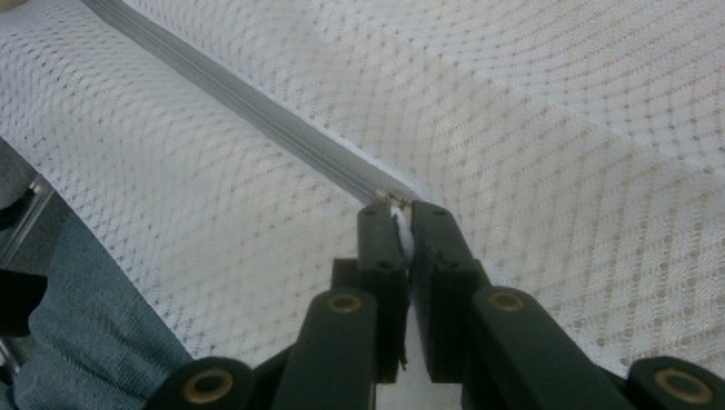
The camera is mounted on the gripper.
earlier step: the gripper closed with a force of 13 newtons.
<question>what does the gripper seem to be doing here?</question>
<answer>it's pulling a zipper on some mesh fabric.</answer>
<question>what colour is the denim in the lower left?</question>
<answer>blue</answer>
<question>What's nearer the camera in this picture, point (31, 185) or the zipper near (247, 102)?</question>
<answer>The zipper near (247, 102).</answer>
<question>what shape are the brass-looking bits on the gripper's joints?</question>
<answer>round, like rings</answer>
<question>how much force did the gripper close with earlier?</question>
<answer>13 newtons</answer>
